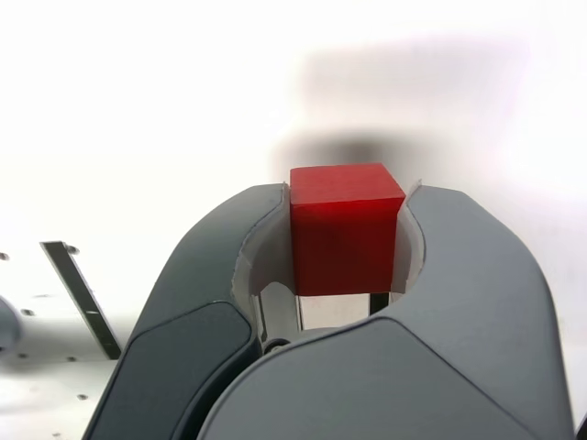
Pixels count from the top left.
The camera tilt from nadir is 31 degrees.
